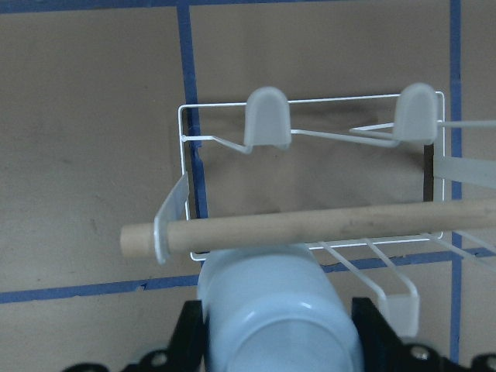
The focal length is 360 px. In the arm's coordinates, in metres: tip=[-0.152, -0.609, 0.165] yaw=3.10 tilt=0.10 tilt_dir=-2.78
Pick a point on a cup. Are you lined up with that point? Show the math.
Cup: at (271, 311)
Where the gripper would land: (276, 315)
Offset right in the image ≈ -0.006 m
Offset up in the image ≈ 0.013 m
Image right, in the arm's axes = (cos(yaw), sin(yaw)) = (cos(3.10), sin(3.10)) = (-0.999, 0.042)
Image up, in the arm's axes = (-sin(yaw), cos(yaw)) = (-0.042, -0.999)
Move = offset right × image right + offset up × image up = -0.006 × (-0.999, 0.042) + 0.013 × (-0.042, -0.999) = (0.005, -0.013) m
Target = tip + move = (-0.152, -0.609) + (0.005, -0.013) = (-0.147, -0.622) m
Length of the move = √(0.005² + (-0.013)²) = 0.014 m
Lined up (within 0.02 m)? 0.014 < 0.02, so yes
